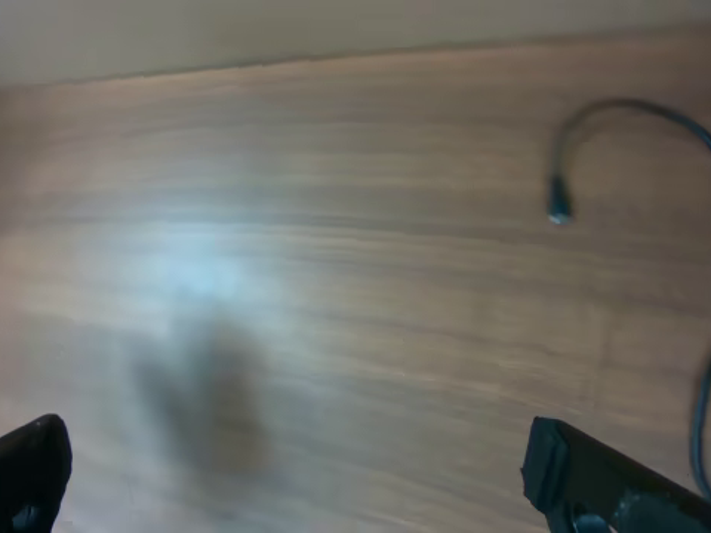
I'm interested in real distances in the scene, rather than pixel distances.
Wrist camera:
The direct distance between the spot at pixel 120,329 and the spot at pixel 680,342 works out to 0.58 metres.
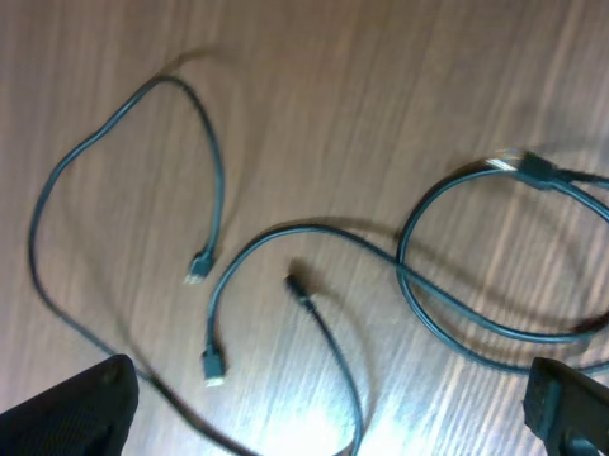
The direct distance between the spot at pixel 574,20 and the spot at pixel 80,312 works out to 0.44 metres.
